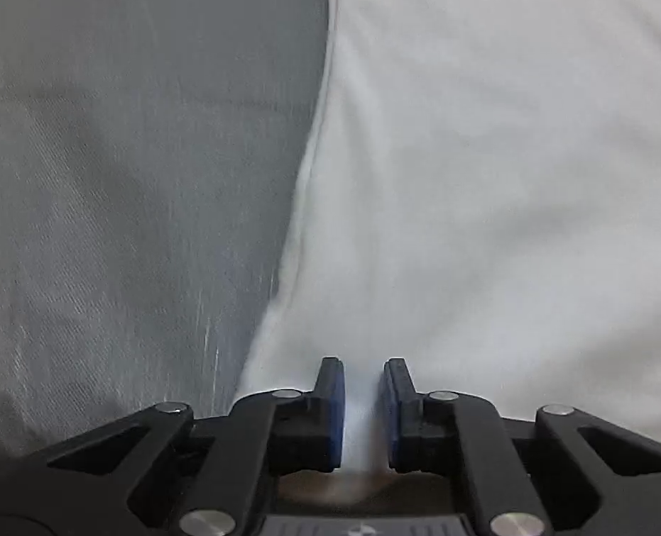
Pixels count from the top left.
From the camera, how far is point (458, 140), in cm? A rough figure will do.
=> Somewhere near 21 cm.
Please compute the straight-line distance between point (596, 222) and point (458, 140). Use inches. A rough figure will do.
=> It comes to 3 in.
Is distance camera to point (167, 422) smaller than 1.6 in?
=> No.
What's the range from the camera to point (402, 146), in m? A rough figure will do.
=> 0.21 m, roughly.
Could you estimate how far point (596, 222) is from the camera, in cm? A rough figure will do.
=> Estimated at 20 cm.
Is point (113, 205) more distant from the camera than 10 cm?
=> Yes.
